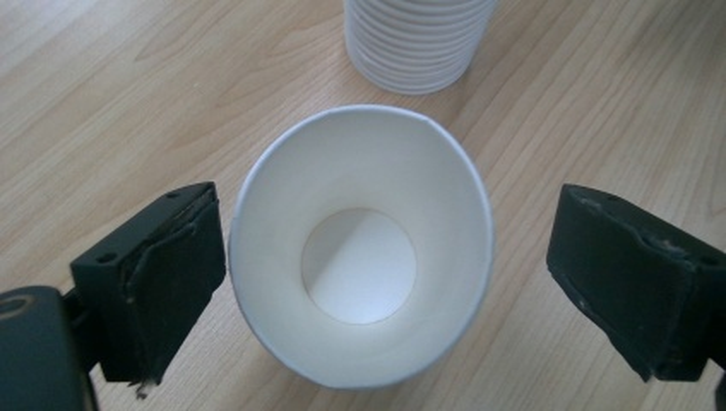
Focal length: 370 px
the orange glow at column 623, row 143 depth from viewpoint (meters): not in the image
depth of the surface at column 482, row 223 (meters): 0.10
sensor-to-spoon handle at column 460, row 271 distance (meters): not in this picture
